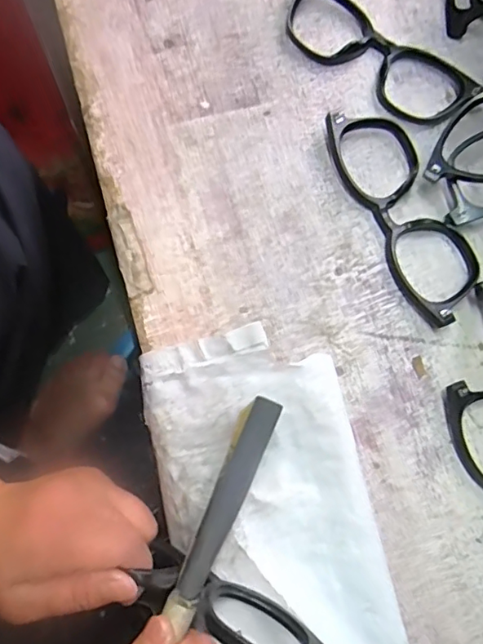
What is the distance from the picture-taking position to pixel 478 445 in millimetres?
300

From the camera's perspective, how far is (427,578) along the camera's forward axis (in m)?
0.281

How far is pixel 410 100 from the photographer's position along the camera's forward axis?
1.164 ft

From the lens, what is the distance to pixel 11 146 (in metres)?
0.352

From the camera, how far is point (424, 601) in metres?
0.278

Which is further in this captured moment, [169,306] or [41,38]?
[41,38]

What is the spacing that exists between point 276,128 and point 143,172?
87 mm

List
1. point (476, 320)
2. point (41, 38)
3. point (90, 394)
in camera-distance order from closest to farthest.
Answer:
point (476, 320) → point (90, 394) → point (41, 38)

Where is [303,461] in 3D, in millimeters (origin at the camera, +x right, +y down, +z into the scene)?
(32, 73, 282)

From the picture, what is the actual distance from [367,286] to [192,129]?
143 mm

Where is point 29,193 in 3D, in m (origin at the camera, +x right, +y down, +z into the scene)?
(-0.147, -0.089, 0.376)

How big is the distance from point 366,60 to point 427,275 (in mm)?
146

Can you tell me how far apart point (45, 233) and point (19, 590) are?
25.1cm

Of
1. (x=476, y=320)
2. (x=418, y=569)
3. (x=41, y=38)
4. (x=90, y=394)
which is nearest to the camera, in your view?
(x=418, y=569)

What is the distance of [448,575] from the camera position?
28.2cm

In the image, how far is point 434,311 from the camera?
310 millimetres

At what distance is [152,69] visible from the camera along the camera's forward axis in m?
0.346

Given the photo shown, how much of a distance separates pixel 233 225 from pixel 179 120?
2.98 inches

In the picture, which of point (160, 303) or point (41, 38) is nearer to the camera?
point (160, 303)

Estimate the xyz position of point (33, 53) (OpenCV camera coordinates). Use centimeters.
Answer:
(-27.1, -35.0, 71.5)

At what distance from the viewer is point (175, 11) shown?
1.166 feet

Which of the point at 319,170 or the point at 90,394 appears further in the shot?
the point at 90,394

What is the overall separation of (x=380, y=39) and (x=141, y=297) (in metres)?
0.225
